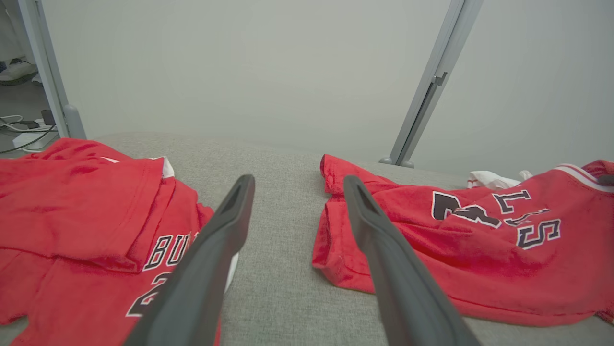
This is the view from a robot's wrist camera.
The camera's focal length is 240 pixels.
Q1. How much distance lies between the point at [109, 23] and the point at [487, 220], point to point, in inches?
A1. Straight line: 33.0 in.

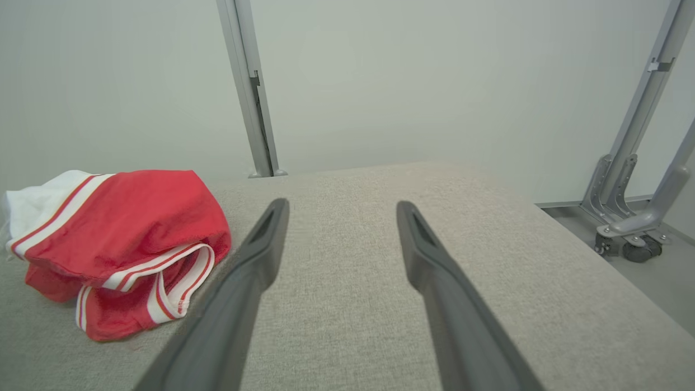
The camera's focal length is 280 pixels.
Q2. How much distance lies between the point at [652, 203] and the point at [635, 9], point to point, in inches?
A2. Straight line: 19.7 in.

